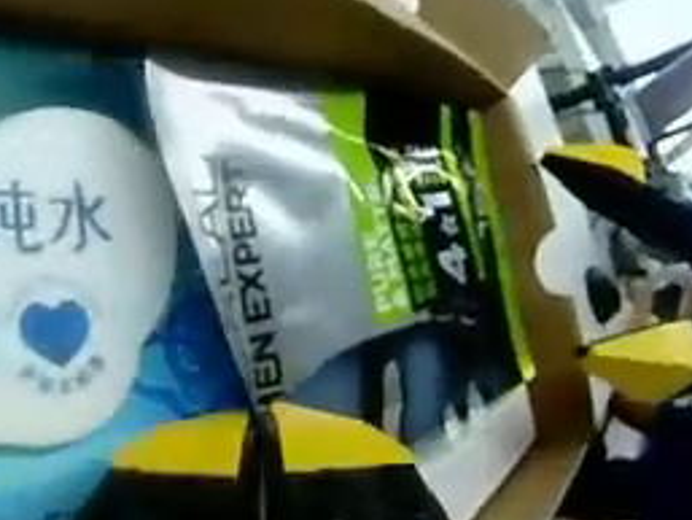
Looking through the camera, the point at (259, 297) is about 137 mm away.
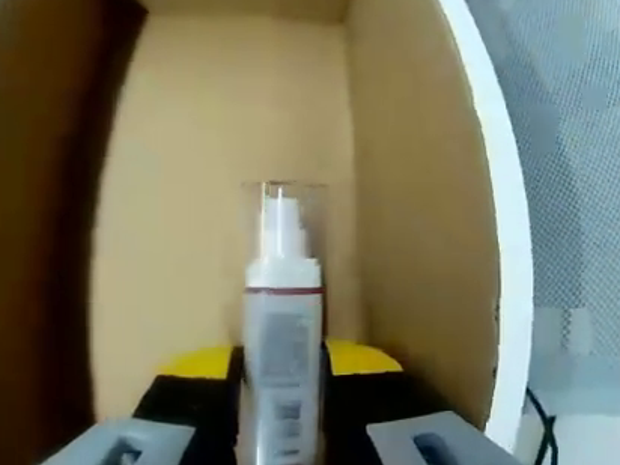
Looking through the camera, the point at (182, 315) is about 125 mm away.
